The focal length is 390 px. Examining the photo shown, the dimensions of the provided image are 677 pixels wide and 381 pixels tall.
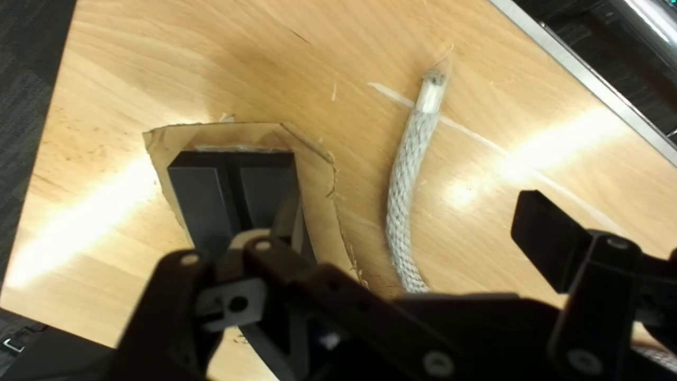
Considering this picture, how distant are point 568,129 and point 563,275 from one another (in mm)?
179

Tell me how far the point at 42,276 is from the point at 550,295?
0.48 m

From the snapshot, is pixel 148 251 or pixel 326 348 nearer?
pixel 326 348

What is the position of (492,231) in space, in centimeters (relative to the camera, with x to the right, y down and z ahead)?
(12.4, 3.3, 31.7)

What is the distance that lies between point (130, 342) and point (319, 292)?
0.04m

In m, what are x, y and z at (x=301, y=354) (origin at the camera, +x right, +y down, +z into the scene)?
(-0.010, 0.041, 0.099)

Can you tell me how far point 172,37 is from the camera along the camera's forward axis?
0.25 metres

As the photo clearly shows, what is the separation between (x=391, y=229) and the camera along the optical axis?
31.0cm

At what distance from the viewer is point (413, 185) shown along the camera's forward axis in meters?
0.29

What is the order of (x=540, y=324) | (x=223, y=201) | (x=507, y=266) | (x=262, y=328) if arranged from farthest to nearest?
(x=507, y=266), (x=223, y=201), (x=262, y=328), (x=540, y=324)

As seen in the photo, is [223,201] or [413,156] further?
[413,156]

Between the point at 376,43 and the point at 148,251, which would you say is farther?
the point at 148,251

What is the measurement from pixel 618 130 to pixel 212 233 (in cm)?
27.9

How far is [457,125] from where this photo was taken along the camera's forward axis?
27.1 centimetres

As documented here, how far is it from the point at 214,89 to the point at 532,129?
0.730 feet

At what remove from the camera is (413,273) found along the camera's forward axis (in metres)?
0.33

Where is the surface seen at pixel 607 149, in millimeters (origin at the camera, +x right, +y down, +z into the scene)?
(190, -30, 276)

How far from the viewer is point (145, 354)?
0.07m

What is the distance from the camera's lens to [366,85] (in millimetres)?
259

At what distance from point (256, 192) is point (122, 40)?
14.0cm

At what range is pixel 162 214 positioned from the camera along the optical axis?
331 mm

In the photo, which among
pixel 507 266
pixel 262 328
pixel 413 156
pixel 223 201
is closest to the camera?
pixel 262 328

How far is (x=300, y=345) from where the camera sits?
99 millimetres
